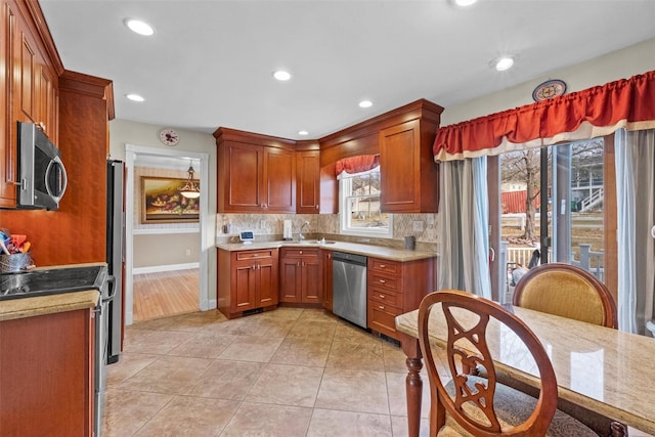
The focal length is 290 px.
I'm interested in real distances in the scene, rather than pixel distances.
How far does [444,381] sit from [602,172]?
6.36ft

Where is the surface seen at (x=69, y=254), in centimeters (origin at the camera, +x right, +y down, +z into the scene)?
(-201, 28, 225)

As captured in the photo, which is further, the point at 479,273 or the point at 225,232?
the point at 225,232

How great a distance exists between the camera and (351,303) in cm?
332

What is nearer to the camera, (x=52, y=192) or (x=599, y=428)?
(x=599, y=428)

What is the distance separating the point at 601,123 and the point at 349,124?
2334 millimetres

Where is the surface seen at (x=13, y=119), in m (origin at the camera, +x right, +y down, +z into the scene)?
(-1.50, -0.47, 1.38)

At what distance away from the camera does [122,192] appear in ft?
8.10

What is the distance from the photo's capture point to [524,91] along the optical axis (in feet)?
7.87

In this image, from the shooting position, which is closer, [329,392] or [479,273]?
[329,392]

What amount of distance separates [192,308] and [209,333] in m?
1.00

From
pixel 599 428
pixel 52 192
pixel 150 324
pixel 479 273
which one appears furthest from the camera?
pixel 150 324

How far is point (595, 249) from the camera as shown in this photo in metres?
2.13

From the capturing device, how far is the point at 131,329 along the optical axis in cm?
324

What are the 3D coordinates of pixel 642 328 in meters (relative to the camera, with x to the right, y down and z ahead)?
(1.98, 0.69, 1.82)

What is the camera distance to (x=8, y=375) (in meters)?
1.23

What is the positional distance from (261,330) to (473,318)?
7.97 feet

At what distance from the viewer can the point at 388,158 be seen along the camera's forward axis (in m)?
3.20

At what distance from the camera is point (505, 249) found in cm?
270

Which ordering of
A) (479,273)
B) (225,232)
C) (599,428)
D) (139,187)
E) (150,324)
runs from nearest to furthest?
1. (599,428)
2. (479,273)
3. (150,324)
4. (225,232)
5. (139,187)

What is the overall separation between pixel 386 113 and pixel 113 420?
3.39m

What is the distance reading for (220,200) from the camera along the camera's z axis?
3.86 metres

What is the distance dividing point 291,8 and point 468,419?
204 cm
